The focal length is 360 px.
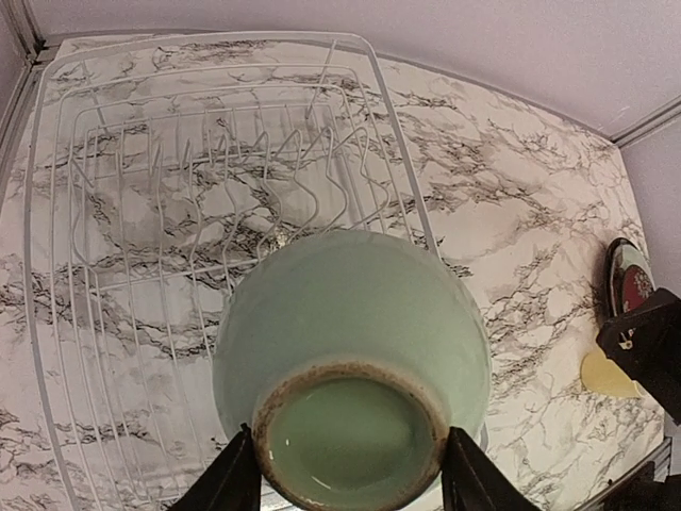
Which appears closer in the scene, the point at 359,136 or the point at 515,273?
the point at 359,136

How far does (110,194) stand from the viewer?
30.7cm

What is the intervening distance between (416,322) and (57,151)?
413mm

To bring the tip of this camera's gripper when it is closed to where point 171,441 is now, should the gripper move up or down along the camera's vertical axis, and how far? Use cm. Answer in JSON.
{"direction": "down", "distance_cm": 11.0}

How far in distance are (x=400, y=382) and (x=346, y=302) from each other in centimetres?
2.8

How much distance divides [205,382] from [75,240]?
19.4cm

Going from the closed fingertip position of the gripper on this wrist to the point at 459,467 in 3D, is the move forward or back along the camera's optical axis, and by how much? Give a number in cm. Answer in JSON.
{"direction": "back", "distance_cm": 1.8}

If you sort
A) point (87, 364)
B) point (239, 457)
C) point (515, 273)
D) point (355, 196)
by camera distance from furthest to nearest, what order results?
1. point (515, 273)
2. point (355, 196)
3. point (87, 364)
4. point (239, 457)

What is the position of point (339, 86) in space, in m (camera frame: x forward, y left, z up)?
(0.428, 0.010, 0.227)

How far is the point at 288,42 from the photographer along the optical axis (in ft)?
1.388

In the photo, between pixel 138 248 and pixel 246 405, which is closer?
pixel 246 405

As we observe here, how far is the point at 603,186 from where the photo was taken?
59.1 cm

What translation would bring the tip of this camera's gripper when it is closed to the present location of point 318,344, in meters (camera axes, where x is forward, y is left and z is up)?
(0.000, 0.009, 0.031)

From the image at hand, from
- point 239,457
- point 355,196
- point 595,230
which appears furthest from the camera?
point 595,230

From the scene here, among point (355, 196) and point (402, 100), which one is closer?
point (355, 196)

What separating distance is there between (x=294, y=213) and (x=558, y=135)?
1.750ft

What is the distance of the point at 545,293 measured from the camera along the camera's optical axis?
1.500 ft

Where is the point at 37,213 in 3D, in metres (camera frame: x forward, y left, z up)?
(0.274, 0.322, 0.051)

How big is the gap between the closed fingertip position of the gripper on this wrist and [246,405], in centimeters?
3.2

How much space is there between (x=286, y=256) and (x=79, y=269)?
0.284 metres

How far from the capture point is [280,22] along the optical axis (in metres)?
0.416

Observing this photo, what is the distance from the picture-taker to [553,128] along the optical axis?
57.4 centimetres

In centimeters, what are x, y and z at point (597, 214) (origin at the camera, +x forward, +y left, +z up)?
(55.7, -46.7, 8.9)

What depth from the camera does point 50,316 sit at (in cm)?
26.1

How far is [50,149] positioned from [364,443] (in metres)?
0.428

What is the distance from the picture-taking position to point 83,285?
280 millimetres

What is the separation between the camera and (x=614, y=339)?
0.169 m
